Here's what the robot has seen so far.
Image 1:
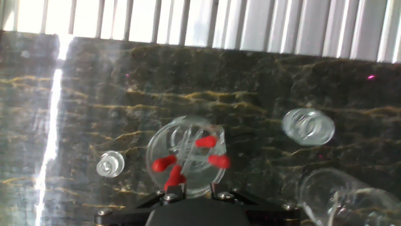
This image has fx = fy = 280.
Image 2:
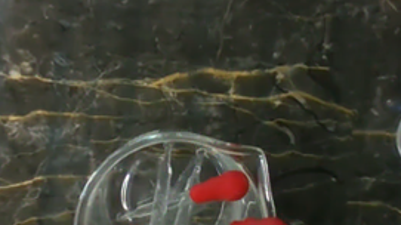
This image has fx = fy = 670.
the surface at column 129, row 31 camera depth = 382 mm
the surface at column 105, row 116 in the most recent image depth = 381 mm
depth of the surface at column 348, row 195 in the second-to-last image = 401 mm
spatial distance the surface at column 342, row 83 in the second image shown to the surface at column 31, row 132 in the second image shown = 181 mm
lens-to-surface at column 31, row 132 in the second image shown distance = 379 mm
